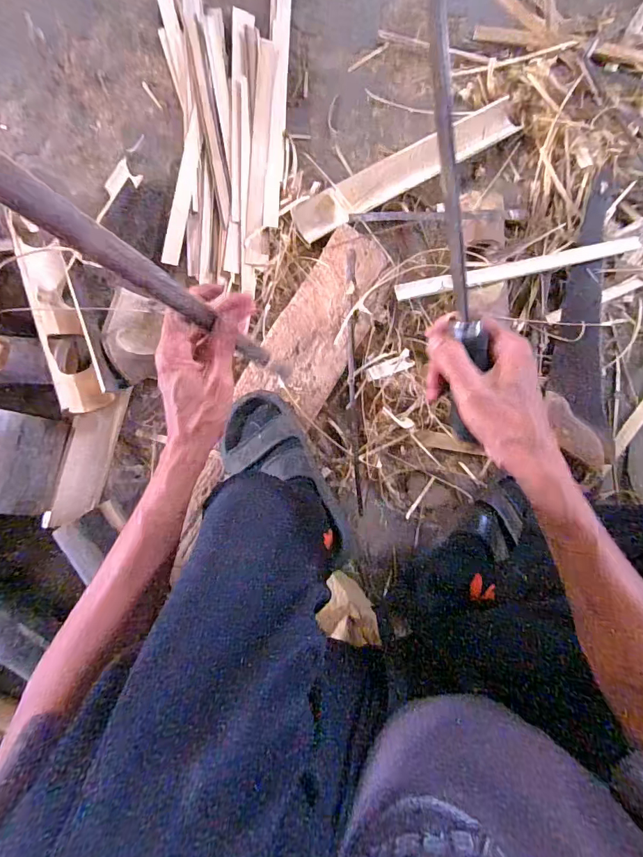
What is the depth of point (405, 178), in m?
0.655
